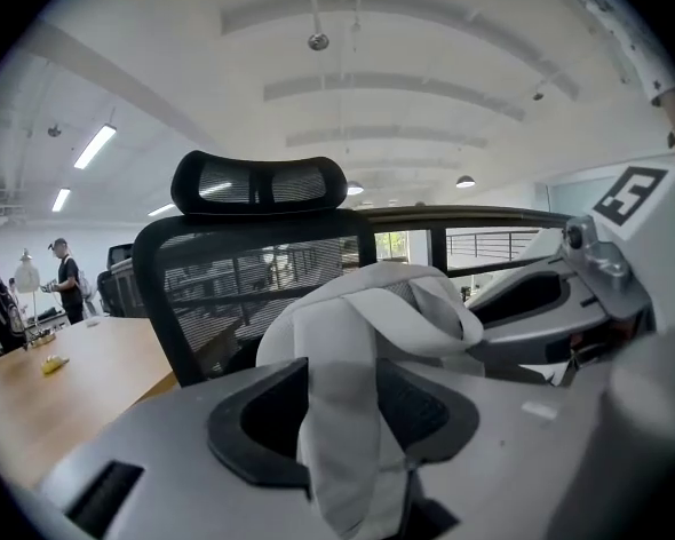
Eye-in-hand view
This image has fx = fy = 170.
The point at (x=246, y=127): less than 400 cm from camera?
Yes.

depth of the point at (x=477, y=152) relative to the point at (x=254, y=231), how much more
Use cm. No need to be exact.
344 cm.

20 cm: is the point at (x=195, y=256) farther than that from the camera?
Yes.

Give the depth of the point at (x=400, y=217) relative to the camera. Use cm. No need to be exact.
47 cm.

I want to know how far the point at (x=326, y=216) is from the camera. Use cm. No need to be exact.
40 cm.

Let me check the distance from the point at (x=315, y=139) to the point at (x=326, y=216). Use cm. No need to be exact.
449 cm.

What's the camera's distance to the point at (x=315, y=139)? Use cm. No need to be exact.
364 cm.

